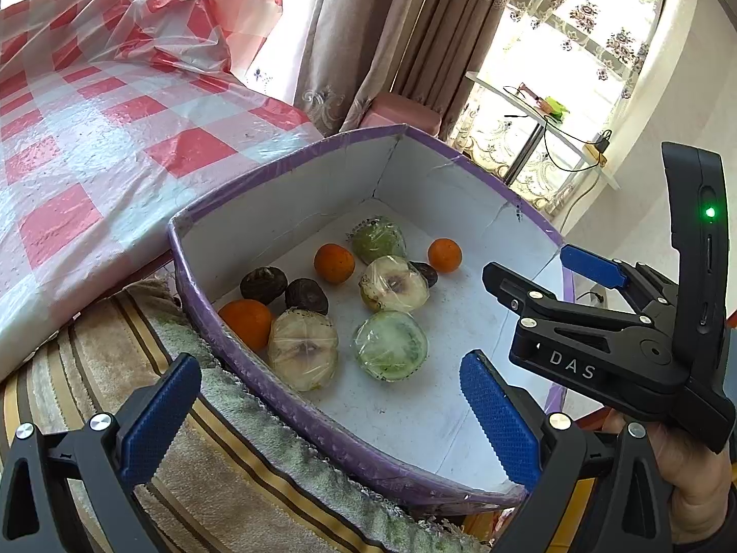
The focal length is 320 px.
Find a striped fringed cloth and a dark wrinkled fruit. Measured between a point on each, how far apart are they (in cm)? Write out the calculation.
Striped fringed cloth: at (239, 499), depth ≈ 9.0 cm
Dark wrinkled fruit: at (304, 294), depth ≈ 26.0 cm
Gap in the image plane ≈ 6.5 cm
Depth gap = 26.0 − 9.0 = 17.0 cm
Total distance = √(gap in the image plane² + depth gap²) = √(6.5² + 17.0²) = 18.2 cm
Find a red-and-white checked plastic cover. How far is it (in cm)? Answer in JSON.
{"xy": [89, 109], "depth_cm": 22.2}
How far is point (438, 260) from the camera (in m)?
0.342
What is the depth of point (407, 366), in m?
0.236
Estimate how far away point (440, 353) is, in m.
0.286
